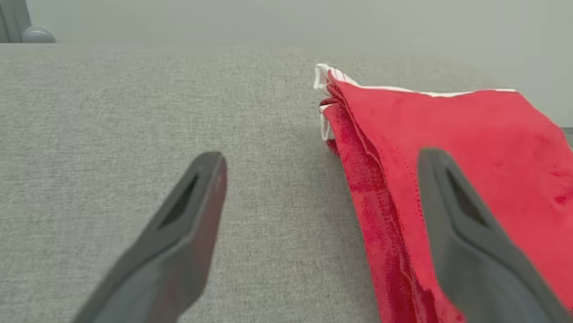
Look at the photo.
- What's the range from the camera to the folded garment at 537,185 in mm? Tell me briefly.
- The folded garment at 537,185 sits about 255 millimetres away.
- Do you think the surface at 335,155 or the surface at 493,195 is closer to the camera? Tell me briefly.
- Pretty sure it's the surface at 493,195.
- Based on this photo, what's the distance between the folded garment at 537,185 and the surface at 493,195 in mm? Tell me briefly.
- Somewhere around 30 millimetres.
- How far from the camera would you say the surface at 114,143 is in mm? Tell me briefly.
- It's 284 millimetres away.
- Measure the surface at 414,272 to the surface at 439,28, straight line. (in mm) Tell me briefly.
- ~625 millimetres
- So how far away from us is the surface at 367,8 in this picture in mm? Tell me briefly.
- The camera is 699 millimetres from the surface at 367,8.
